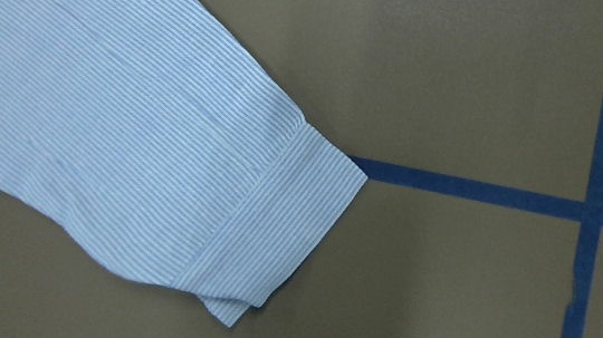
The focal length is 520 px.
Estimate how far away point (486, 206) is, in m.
0.260
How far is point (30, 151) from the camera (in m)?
0.279
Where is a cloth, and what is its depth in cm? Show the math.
Position in the image: (150, 136)
Opposite edges: (37, 208), (196, 0)
Size in the image = sqrt((196 - 37)^2 + (208 - 0)^2) = 262 px
Physical size ≈ 14.1 cm
Depth = focal length * physical size / size in the image = 520 * 14.1 / 262 = 28.0 cm
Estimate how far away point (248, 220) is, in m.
0.266
